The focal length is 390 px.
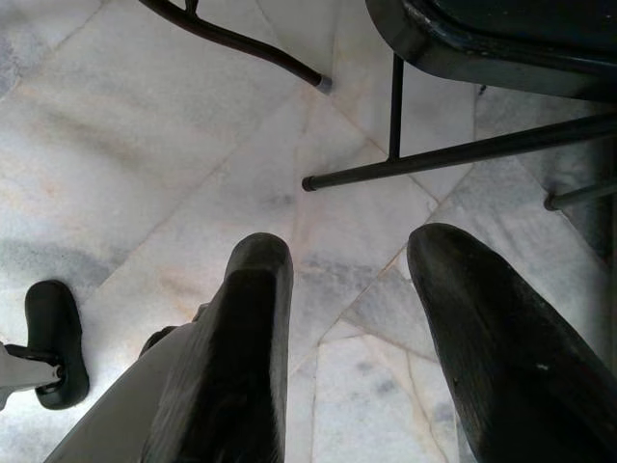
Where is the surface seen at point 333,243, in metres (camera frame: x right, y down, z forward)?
(0.045, 0.024, 0.666)

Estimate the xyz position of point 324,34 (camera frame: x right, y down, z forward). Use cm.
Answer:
(3.0, -33.5, 66.3)

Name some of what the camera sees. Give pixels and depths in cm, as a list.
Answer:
- chair leg [423, 166]: 46.2 cm
- floor [145, 146]: 63.9 cm

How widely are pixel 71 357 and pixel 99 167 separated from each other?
30.5 centimetres

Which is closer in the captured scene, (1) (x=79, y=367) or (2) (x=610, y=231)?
(1) (x=79, y=367)

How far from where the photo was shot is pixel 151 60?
64.1cm

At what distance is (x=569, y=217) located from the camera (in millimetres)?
705

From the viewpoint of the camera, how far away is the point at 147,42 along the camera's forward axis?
0.640m

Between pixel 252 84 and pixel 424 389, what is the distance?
1.971 ft

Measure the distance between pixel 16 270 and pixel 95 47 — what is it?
0.384 metres

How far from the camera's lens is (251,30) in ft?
2.139

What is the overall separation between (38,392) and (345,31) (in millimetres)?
754

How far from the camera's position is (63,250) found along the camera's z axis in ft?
2.057

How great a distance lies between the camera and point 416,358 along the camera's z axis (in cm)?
67.3

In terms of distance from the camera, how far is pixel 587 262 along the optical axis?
0.706 metres

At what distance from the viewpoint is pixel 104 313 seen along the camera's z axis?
63.1 centimetres
